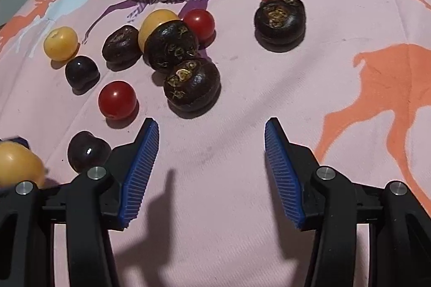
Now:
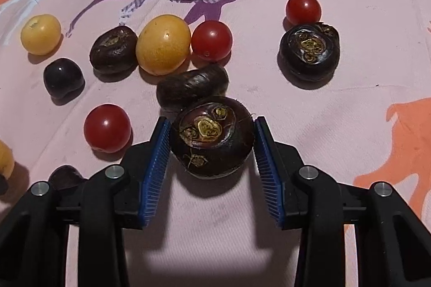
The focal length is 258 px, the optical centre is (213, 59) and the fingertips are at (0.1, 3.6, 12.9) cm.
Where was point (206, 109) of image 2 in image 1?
[184, 65]
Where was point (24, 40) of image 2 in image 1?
[47, 48]
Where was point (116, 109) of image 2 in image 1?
[123, 84]
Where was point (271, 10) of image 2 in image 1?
out of view
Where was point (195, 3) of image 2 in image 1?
[186, 2]
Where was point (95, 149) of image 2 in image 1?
[107, 116]
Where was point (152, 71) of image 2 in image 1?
[152, 54]
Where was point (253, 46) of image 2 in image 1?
[233, 26]
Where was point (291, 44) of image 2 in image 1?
[260, 16]
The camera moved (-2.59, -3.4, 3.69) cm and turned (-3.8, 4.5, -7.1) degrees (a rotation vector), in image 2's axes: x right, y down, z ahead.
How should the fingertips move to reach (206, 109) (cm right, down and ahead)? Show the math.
Match in image 1: (184, 65)
Lens distortion: small
Without the rotation = (184, 65) rotated by (3.8, -4.5, 7.1) degrees = (164, 43)
Parallax in y = 43 − 109 = -66 px
Pixels from centre = 43 − 59 = -16 px
Depth = (focal length × move down − pixels from centre × move ahead) ÷ parallax = (258 × (-3.4) − (-16) × 3.69) ÷ (-66) = (-877.2 − (-59.04)) ÷ (-66) = -818.16 ÷ (-66) = 12.4 cm
Right of the camera = (x − centre x) × depth ÷ focal length = (206 − 213) × 12.4 ÷ 258 = -0.3 cm
Down from the camera = (y − centre y) × depth ÷ focal length = (109 − 59) × 12.4 ÷ 258 = 2.4 cm
Offset = (right, down, depth) − fingertips = (-0.3, 2.4, 12.4) − (0.1, 3.6, 12.9) = (-0.4, -1.2, -0.5) cm
Between the fingers? maybe
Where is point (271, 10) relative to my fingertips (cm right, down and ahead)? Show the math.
Match in image 1: out of view, so can't triangulate
Depth by eye ≈ 21.9 cm
Right of the camera ≈ 5.1 cm
Down from the camera ≈ -4.3 cm
Offset = (right, down, depth) − fingertips = (5.1, -4.3, 21.9) − (0.1, 3.6, 12.9) = (5.0, -7.9, 9.0) cm
Between the fingers? no
